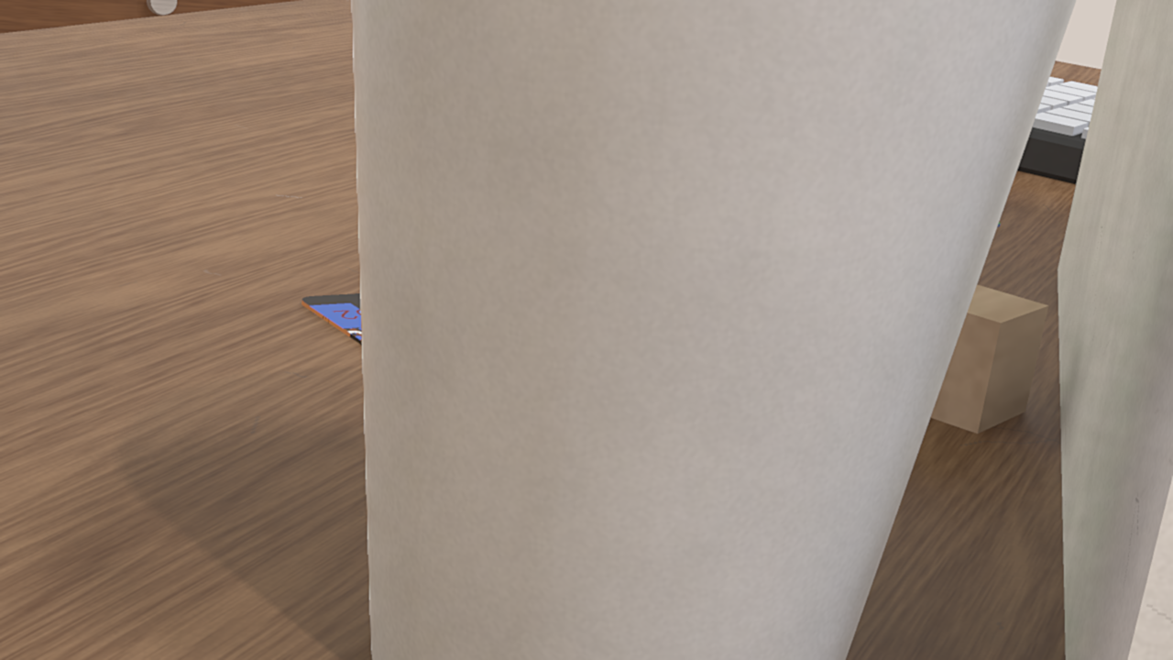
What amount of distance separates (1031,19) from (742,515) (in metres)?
0.058

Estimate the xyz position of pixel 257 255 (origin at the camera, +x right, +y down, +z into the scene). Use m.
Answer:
(-0.069, -0.016, 0.392)

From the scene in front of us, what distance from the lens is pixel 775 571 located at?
0.654 feet

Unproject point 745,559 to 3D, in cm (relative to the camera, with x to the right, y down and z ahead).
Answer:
(1.7, 2.4, 19.7)

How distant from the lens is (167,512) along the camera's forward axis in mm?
261

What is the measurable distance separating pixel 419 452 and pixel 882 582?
96 mm

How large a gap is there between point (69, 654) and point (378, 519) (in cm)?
4.1

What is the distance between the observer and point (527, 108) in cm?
17.9

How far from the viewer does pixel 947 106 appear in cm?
18.1

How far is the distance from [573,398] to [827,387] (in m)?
0.026

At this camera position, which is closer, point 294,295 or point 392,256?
point 392,256

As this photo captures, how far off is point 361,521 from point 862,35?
0.124m

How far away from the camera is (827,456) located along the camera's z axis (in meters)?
0.195

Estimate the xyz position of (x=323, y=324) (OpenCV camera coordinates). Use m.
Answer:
(-0.050, -0.001, 0.352)

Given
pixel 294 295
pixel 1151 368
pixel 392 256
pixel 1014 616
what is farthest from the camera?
pixel 294 295

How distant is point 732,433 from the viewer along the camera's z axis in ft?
0.621

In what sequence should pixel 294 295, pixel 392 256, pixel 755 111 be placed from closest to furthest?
pixel 755 111 < pixel 392 256 < pixel 294 295

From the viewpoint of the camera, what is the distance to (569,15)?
0.570 ft

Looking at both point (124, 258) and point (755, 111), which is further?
point (124, 258)

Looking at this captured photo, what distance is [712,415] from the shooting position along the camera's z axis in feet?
0.617

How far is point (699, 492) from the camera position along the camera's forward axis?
19.2cm

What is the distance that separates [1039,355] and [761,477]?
22.3cm

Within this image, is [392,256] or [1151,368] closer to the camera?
[392,256]
